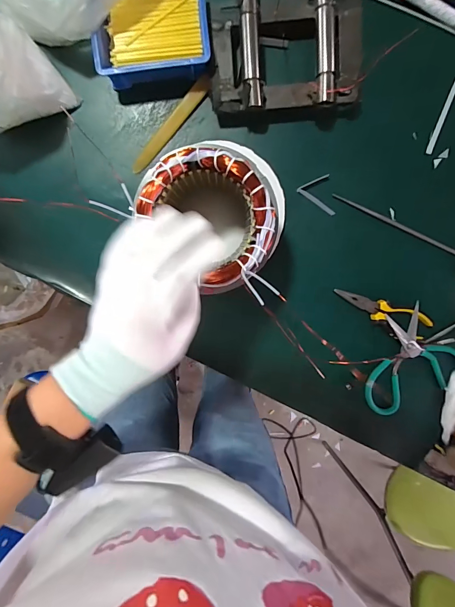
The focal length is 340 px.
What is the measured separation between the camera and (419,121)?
484 mm

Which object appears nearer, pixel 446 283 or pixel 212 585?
pixel 212 585

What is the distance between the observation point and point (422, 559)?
3.071ft

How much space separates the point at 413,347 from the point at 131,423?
0.48 metres

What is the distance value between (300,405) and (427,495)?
700 mm

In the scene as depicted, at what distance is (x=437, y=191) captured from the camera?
509 millimetres

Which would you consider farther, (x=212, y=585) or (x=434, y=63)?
(x=434, y=63)

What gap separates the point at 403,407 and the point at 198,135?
53.1cm

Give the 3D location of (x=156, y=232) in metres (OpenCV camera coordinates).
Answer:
(-0.059, -0.058, 0.274)

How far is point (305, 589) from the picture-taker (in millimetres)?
234

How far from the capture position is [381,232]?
50.9 cm

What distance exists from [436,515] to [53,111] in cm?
125.2

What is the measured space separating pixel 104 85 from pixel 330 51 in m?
0.31

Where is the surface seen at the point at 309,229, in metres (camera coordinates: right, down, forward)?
(0.123, -0.112, 0.509)

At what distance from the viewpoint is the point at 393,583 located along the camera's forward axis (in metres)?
1.52

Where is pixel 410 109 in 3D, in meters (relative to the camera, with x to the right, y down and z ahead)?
(0.257, -0.274, 0.481)

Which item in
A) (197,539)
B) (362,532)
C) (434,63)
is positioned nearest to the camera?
(197,539)

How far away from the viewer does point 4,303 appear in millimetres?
901

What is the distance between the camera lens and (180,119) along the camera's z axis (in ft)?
1.58

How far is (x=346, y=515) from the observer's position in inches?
61.18

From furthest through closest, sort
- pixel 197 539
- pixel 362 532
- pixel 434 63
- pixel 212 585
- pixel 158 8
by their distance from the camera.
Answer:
1. pixel 362 532
2. pixel 434 63
3. pixel 158 8
4. pixel 197 539
5. pixel 212 585

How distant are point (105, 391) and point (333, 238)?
15.28 inches
